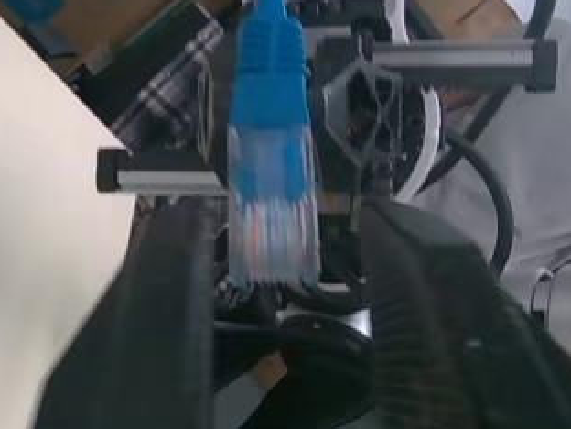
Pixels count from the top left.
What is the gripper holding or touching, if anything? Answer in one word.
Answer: Connector
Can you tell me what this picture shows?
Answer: A close-up view from a gripper shows a blue cable with a clear plastic plug between two dark fingers, with a cluttered background of black equipment, cables and fabric.
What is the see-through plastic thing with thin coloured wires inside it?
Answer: It is a network cable plug, like the ones used for Ethernet.
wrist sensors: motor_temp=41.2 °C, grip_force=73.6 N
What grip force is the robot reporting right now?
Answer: The reported grip force is 73.6 N.
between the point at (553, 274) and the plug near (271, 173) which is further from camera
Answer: point at (553, 274)
